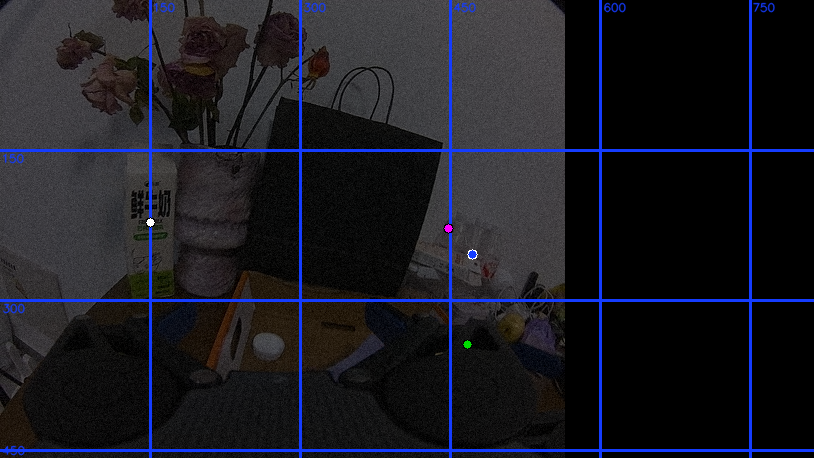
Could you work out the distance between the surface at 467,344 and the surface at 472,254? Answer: 0.507 meters
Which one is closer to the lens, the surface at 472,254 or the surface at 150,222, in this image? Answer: the surface at 150,222
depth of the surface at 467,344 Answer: 0.068 meters
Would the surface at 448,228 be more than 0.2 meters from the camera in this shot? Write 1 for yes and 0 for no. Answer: 1
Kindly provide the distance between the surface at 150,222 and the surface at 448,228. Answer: 0.542 meters
